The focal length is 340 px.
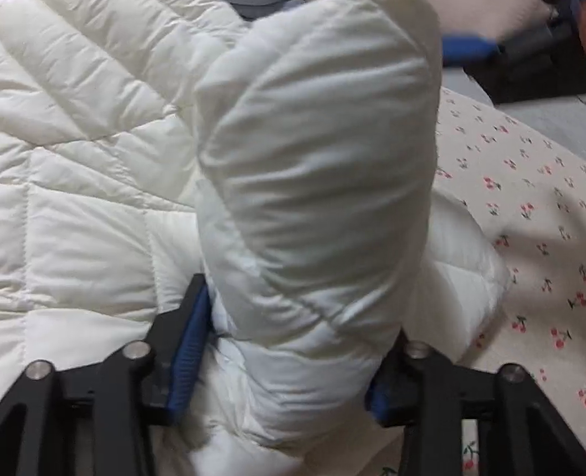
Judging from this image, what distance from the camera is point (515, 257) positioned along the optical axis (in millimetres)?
194

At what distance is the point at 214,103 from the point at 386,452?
155 millimetres

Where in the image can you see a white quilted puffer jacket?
[59, 162]

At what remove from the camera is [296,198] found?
64mm

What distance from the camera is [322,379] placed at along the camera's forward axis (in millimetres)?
74

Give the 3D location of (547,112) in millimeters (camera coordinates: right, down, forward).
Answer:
(351, -158, 344)

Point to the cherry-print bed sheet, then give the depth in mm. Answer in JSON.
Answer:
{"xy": [553, 228], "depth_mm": 206}

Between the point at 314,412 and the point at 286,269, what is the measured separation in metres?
0.037

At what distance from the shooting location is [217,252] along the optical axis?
0.262 ft

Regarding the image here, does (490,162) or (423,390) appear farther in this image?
(490,162)

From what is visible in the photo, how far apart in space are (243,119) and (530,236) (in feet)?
0.763

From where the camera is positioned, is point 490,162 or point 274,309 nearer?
point 274,309

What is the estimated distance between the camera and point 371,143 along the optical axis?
0.193ft

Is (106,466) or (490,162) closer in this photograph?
(106,466)

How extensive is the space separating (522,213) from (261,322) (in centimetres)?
23.7

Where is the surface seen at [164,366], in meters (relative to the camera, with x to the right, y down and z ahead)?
(-0.030, 0.031, 0.073)

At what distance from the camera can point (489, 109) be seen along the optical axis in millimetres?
341

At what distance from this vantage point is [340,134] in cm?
5.8

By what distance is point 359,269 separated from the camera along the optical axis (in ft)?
0.232
